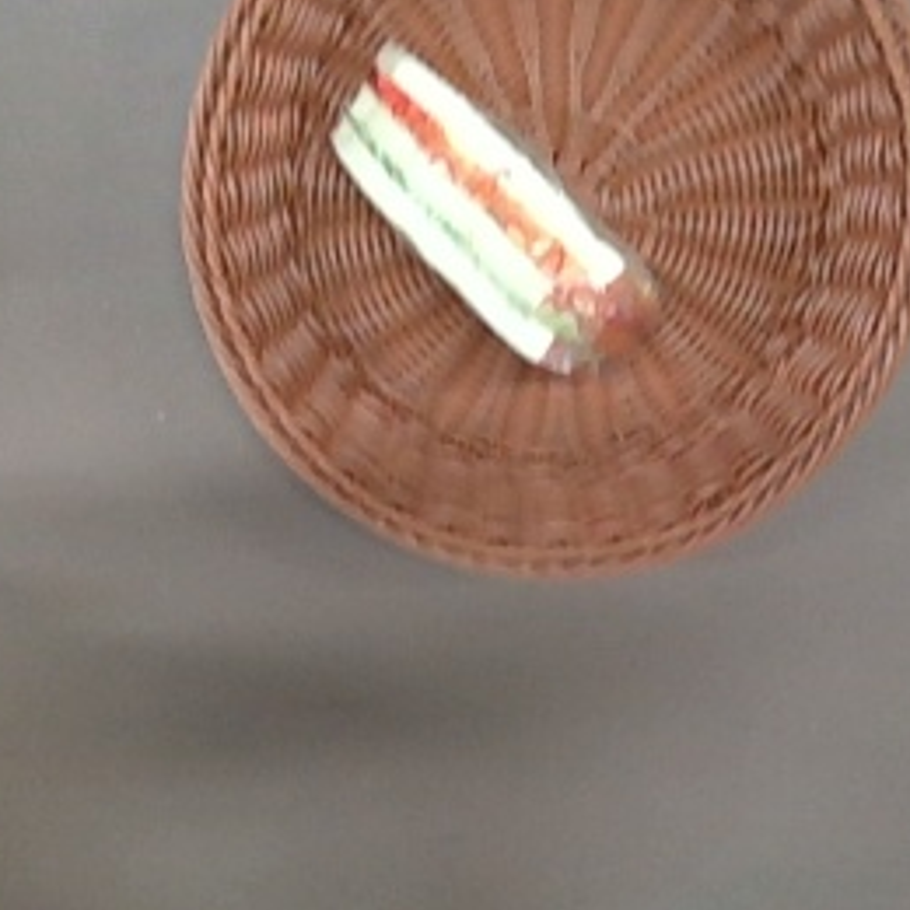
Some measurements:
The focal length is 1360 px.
Input: To grasp the sandwich at (488, 211), what opening width is needed?
1) 93 mm
2) 277 mm
3) 160 mm
4) 54 mm
Output: 4) 54 mm
Input: Give an estimate of the distance between the sandwich at (488, 211) and the reddish-brown wicker basket at (386, 439).
1) 60 mm
2) 128 mm
Output: 2) 128 mm
Input: How far from the camera would you say the sandwich at (488, 211) is?
1) 151 mm
2) 270 mm
3) 483 mm
4) 84 mm
Output: 3) 483 mm
